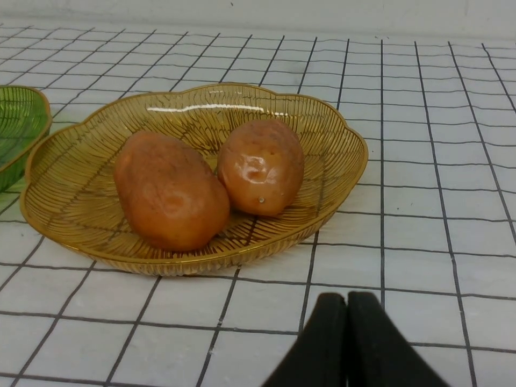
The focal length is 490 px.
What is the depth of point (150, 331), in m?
0.287
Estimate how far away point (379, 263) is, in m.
0.335
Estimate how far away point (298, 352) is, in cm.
8.7
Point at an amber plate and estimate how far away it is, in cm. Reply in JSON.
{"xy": [331, 117], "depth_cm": 43.3}
